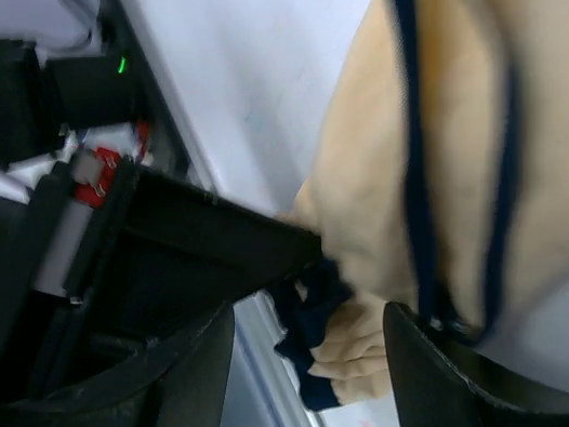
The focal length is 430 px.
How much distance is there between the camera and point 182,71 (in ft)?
0.998

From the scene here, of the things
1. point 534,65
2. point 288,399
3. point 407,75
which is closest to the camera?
point 534,65

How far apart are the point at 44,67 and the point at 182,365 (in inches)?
11.67

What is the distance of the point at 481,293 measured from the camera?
110 mm

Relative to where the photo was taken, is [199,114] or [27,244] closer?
[27,244]

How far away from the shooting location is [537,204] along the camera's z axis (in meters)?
0.091

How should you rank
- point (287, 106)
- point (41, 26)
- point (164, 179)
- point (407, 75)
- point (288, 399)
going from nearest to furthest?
1. point (407, 75)
2. point (164, 179)
3. point (287, 106)
4. point (288, 399)
5. point (41, 26)

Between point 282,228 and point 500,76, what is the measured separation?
98mm

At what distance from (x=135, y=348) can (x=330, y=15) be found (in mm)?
128

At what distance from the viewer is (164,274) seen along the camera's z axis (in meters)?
0.151

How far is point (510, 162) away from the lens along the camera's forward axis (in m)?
0.094

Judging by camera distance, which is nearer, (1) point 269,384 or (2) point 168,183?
(2) point 168,183

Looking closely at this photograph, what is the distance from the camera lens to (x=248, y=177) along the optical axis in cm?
24.7

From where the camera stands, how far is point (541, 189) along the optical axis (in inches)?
3.52

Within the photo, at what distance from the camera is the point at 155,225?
0.497 ft

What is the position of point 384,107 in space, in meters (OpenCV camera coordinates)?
(0.028, -0.030, 0.118)

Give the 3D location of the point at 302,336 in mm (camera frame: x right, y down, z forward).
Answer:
(7, 49, 167)

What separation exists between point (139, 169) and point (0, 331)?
0.198 ft

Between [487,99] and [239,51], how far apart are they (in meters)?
0.146

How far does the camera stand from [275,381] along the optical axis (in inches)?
11.47

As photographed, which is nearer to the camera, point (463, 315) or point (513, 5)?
point (513, 5)

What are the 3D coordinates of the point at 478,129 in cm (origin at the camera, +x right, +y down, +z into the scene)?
(4.6, -2.0, 9.9)

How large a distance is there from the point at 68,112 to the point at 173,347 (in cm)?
28.8
